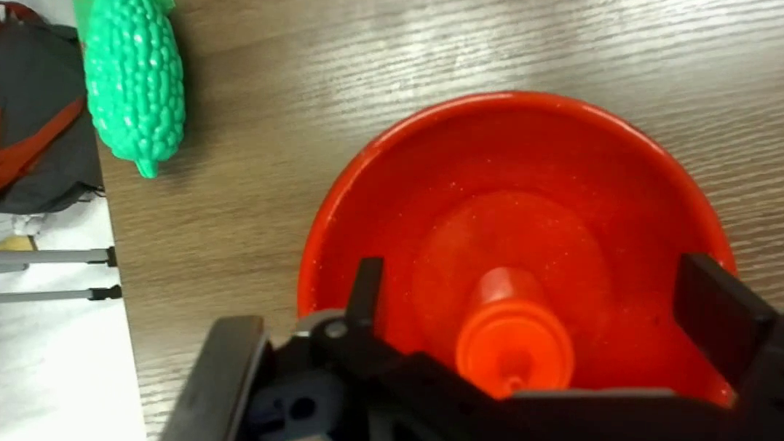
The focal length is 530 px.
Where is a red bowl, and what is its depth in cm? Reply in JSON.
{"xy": [512, 179], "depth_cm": 24.2}
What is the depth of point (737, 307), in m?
0.13
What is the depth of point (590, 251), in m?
0.24
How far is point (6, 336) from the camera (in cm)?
114.7
